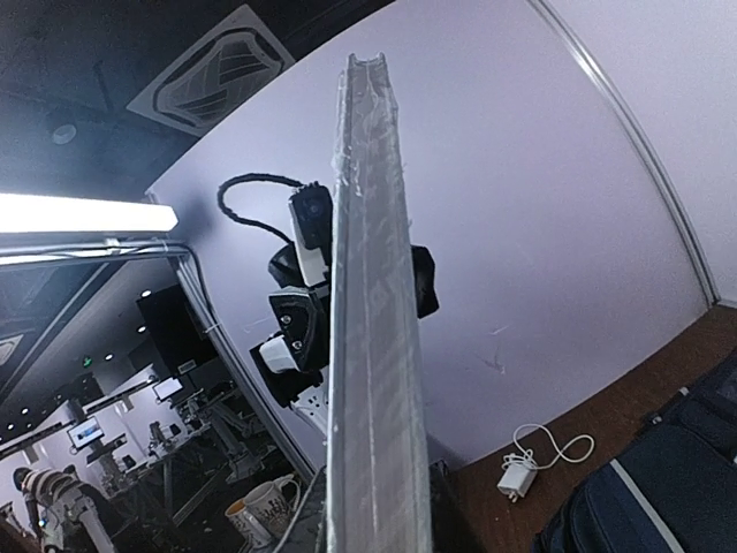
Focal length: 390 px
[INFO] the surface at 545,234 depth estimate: 71.8cm.
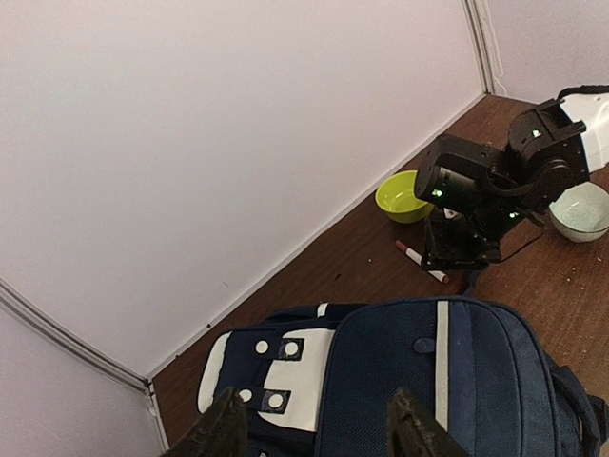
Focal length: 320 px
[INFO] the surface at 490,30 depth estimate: 65.1cm.
